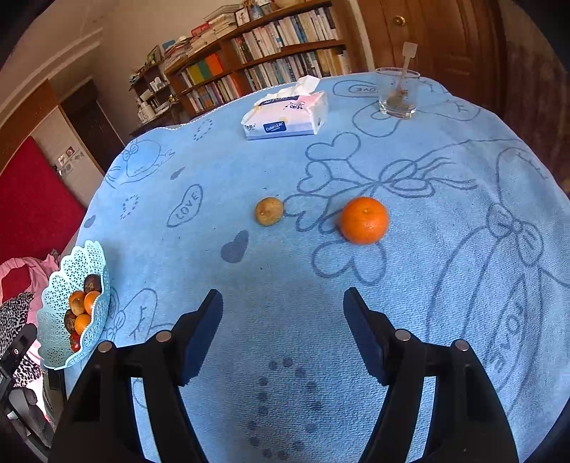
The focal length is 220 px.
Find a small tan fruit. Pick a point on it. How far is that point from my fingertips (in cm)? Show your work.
Where the fingertips would meet: at (284, 295), depth ~ 12.9 cm
Small tan fruit: at (269, 211), depth ~ 20.6 cm
Ahead = object depth - fingertip depth = 20.6 - 12.9 = 7.7 cm
Right of the fingertips ~ -1.4 cm
Down from the fingertips ~ -5.9 cm
Total distance = sqrt(ahead**2 + right**2 + down**2) = sqrt(7.7**2 + (-1.4)**2 + (-5.9)**2) = 9.8 cm
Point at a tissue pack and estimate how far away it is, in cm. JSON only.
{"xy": [285, 115], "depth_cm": 29.0}
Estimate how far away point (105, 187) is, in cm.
38.3
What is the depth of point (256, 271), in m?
0.191
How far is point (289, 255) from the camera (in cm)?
19.1
